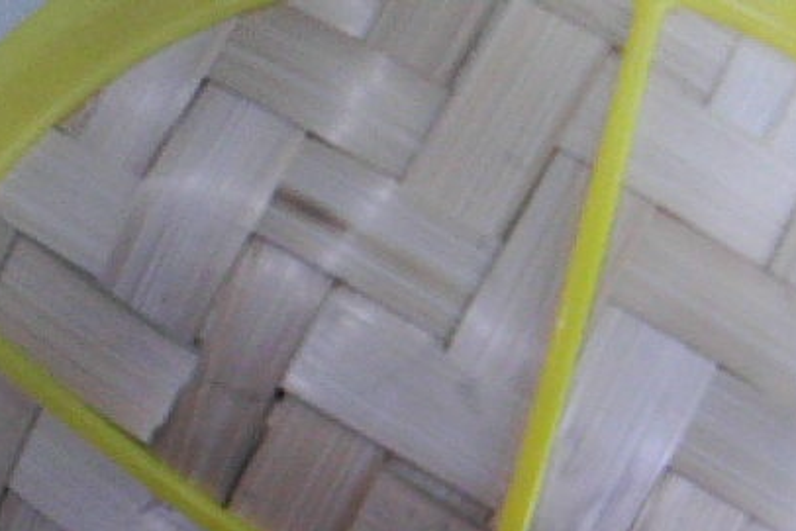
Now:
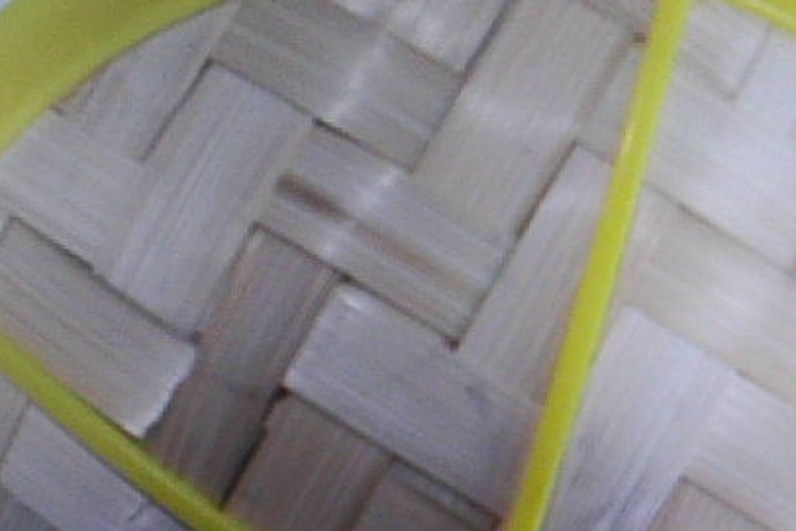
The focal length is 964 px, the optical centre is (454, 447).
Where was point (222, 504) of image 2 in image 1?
moved
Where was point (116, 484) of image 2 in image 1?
moved
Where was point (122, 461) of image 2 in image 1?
moved
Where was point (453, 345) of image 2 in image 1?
moved
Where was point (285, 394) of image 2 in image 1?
moved
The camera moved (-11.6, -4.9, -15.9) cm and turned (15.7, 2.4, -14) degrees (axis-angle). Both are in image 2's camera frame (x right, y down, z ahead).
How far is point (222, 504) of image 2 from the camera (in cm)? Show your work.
Match in image 1: it moved, so can't triangulate
Depth ≈ 13.6 cm
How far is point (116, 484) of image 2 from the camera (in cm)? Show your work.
Match in image 1: it moved, so can't triangulate
Depth ≈ 13.5 cm
